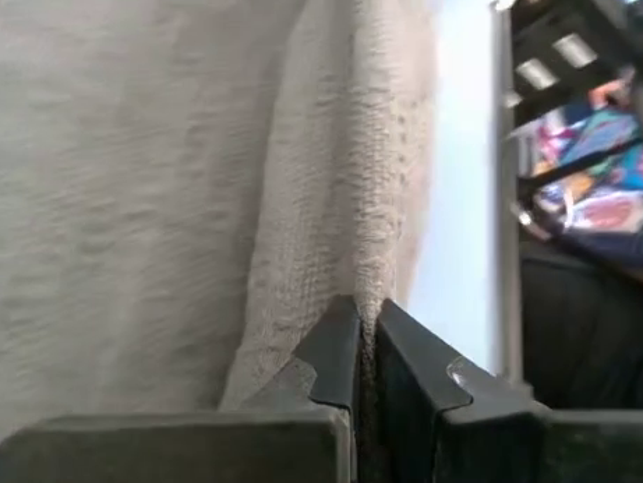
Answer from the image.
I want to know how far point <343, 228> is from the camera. Around 11.0 centimeters.
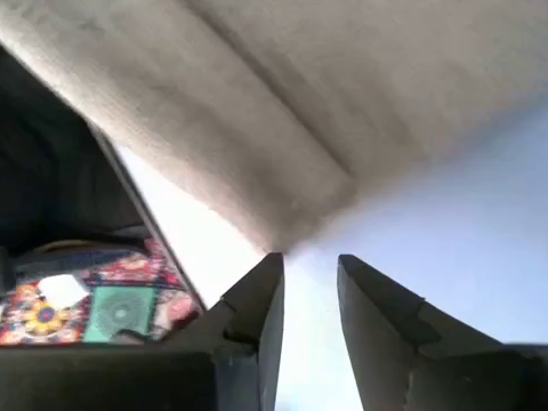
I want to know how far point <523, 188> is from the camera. Around 9.7 centimeters.
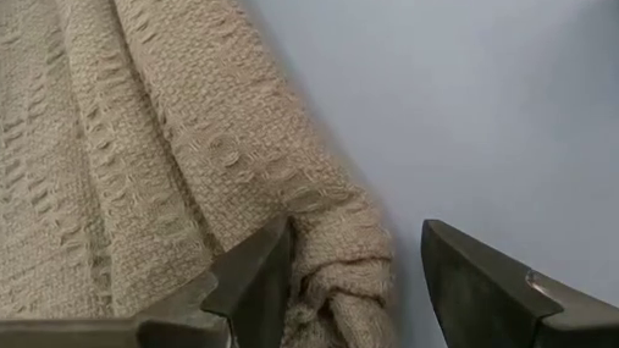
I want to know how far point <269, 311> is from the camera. Around 8.2 centimeters.
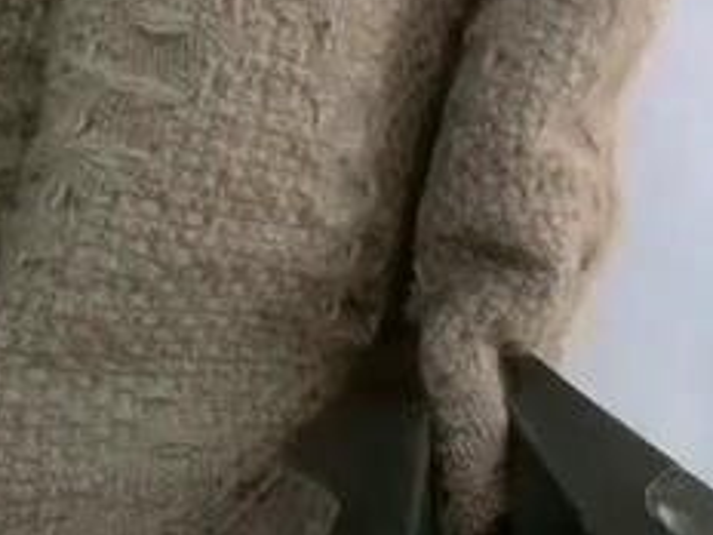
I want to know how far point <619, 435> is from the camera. Around 8.2 centimeters.
